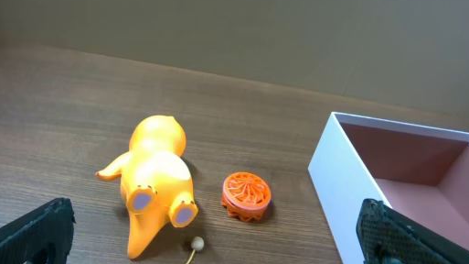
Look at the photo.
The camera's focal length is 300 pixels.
**If the toy were shoved to the right across the picture, would it head toward the middle or the edge?**
the middle

**Leave the rightmost of the two items and take the other. Which one gets taken, the toy or the disc?**
the toy

